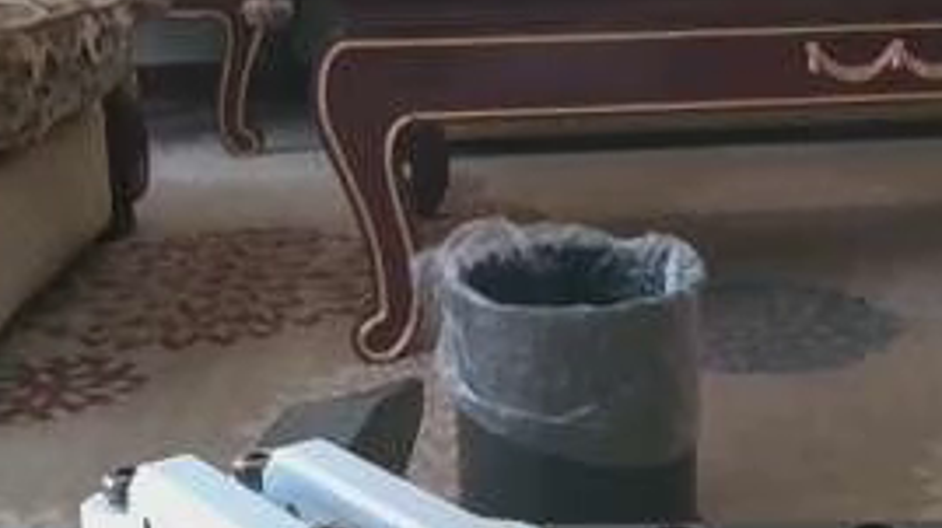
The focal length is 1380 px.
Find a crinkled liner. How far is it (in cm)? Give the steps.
Position in the image: (565, 323)
Opposite edges: (440, 339), (700, 346)
Span in pixels = sqrt((700 - 440)^2 + (346 - 339)^2) = 260 px
Actual span: about 21.2 cm
Distance = focal length * actual span / span in pixels = 1380 * 21.2 / 260 = 112.5 cm
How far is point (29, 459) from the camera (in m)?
1.40
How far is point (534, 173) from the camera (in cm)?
261.1
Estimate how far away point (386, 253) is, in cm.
164.6
